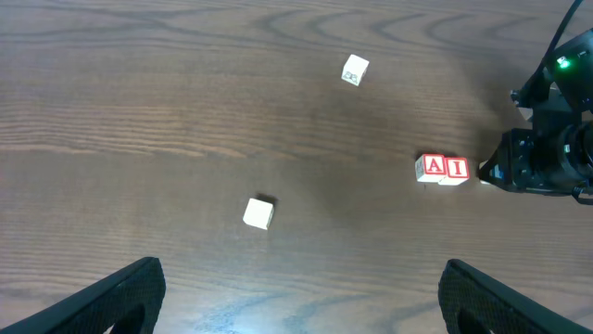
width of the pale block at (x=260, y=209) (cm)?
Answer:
3.3 cm
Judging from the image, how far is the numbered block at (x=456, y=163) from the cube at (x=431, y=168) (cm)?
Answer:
3.6 cm
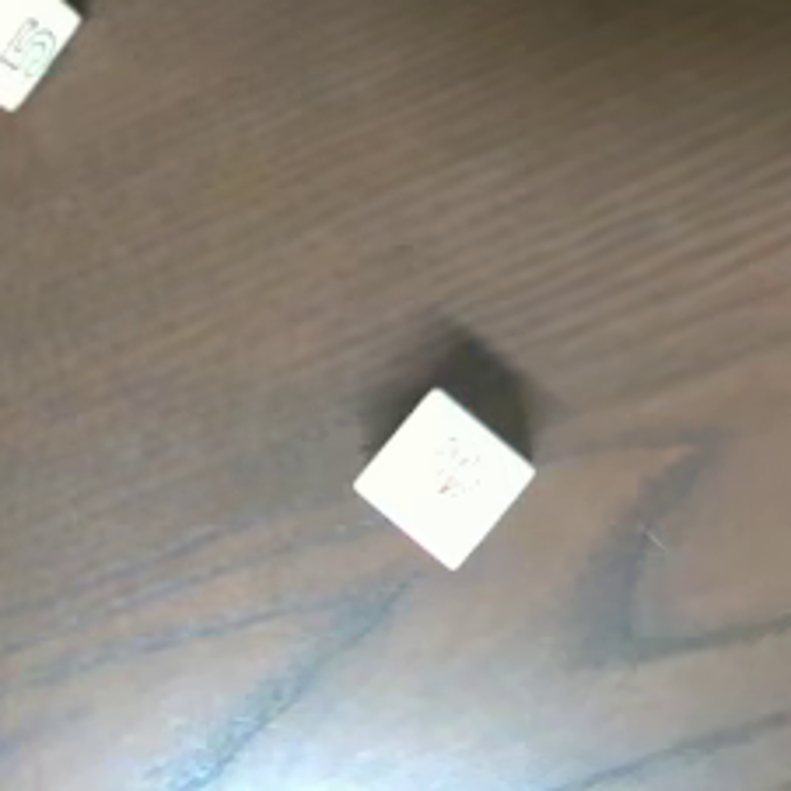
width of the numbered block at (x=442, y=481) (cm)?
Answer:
3.0 cm
